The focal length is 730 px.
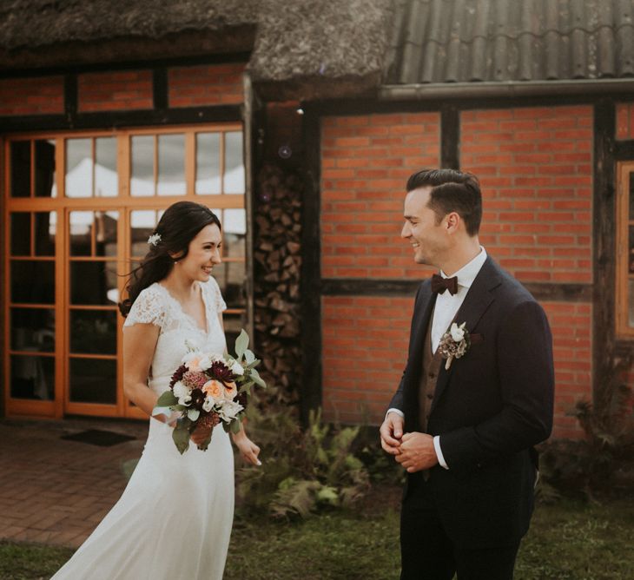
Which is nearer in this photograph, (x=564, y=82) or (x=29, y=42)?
(x=564, y=82)

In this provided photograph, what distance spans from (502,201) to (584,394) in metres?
1.69

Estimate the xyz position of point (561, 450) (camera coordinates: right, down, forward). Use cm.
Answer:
(174, 114, 520)

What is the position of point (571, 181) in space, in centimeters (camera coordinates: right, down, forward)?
(205, -88, 588)

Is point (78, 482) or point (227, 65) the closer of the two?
point (78, 482)

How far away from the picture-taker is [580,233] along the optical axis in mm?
5867

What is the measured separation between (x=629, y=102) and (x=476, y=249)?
4.02 metres

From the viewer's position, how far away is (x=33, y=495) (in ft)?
17.5

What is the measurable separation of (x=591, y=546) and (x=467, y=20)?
174 inches

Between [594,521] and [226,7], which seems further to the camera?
[226,7]

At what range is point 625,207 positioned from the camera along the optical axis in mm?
5848

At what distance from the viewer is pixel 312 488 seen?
484 centimetres

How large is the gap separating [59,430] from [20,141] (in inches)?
120

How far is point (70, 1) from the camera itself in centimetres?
687

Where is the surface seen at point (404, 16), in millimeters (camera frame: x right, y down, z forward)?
(789, -2476, 6590)

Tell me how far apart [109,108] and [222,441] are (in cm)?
506

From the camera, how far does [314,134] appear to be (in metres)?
6.36

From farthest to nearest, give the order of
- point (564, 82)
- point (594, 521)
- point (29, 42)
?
point (29, 42)
point (564, 82)
point (594, 521)

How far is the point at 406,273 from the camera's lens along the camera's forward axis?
6230mm

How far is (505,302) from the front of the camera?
2293mm

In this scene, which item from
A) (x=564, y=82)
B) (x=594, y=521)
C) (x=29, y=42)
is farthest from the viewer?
(x=29, y=42)

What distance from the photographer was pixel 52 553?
4.21 m

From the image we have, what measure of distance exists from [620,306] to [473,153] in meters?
1.73
